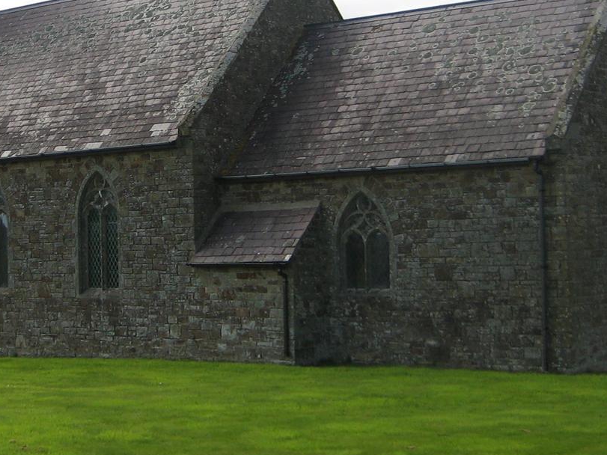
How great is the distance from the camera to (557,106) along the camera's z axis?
22.8 metres

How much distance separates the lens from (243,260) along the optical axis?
80.2 ft

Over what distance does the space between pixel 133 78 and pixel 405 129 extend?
7.05 metres

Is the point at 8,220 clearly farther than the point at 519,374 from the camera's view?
Yes

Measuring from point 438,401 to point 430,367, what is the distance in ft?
16.9

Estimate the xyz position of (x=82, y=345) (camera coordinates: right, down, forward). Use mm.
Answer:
(-4940, 2652, 27288)

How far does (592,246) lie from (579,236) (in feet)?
2.05

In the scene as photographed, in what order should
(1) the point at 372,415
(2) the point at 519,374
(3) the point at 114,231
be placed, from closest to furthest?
(1) the point at 372,415
(2) the point at 519,374
(3) the point at 114,231

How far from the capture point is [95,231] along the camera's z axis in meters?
27.3

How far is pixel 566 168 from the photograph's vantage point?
886 inches

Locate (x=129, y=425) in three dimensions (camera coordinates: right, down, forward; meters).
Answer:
(-2.20, 2.51, 15.56)

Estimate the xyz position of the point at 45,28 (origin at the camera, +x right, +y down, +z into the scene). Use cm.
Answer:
(-694, -538, 3237)

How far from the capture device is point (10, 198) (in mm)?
28449

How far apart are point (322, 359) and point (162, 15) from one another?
9997mm

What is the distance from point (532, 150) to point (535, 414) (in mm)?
6937

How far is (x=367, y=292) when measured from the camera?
2446 cm

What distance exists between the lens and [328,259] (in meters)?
24.9

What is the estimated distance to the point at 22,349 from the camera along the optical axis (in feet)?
93.4

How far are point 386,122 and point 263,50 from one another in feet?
14.3

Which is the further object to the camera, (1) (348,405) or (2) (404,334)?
(2) (404,334)

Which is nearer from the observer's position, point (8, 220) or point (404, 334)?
point (404, 334)

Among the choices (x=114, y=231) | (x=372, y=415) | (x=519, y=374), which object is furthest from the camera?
(x=114, y=231)

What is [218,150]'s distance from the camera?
2634 cm
